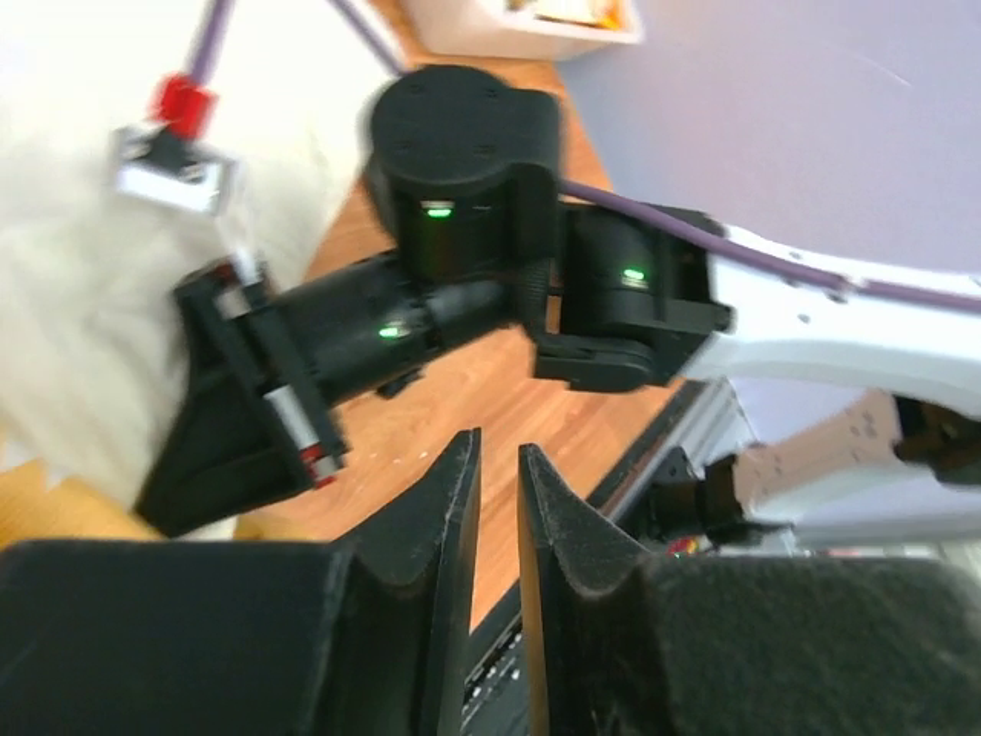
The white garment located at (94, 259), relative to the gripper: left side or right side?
left
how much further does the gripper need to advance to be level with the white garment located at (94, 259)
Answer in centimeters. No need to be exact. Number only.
12
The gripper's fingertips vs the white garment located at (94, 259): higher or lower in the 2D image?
lower
